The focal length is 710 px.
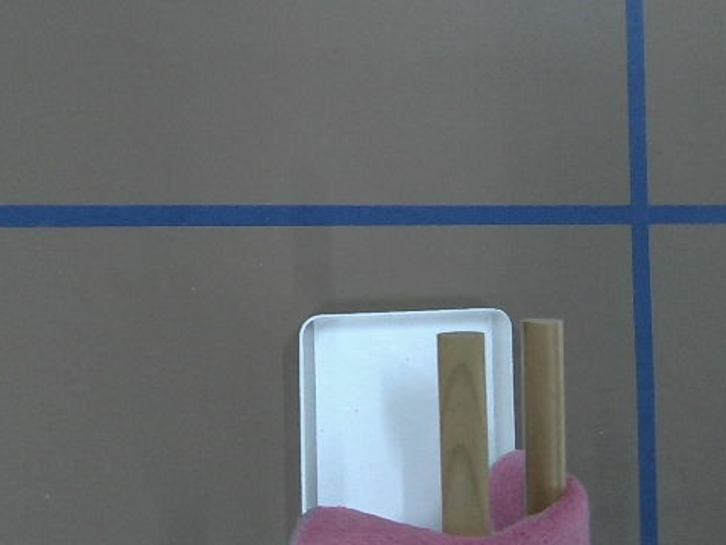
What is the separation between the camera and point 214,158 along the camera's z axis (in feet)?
1.097

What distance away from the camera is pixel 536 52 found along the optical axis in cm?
36.8

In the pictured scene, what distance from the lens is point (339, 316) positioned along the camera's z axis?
13.34 inches

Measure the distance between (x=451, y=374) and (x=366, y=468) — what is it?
14.7cm

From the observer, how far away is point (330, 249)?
1.134 ft

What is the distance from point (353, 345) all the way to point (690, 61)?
24.1 centimetres

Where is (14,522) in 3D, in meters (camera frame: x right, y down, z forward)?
(-0.156, 0.112, 0.317)

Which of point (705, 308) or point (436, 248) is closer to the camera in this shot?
point (436, 248)

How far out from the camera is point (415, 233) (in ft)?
1.163

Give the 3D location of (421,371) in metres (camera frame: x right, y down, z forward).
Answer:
(0.029, 0.049, 0.352)

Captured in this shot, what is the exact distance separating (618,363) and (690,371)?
42mm

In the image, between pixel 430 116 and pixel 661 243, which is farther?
pixel 661 243

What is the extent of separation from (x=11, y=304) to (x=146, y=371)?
0.220ft

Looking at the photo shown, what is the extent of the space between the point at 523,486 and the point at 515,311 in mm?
118

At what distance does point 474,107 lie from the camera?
0.361 metres

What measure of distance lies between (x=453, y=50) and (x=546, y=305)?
14.0cm

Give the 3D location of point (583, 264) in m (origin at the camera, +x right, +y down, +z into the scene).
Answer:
(0.116, -0.004, 0.373)

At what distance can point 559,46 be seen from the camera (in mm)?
370

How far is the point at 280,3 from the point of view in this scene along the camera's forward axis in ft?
1.118

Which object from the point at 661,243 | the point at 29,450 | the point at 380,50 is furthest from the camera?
the point at 661,243

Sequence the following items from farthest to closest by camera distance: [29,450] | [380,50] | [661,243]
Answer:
[661,243] > [380,50] > [29,450]

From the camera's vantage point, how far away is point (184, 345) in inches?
13.06

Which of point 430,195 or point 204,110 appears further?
point 430,195
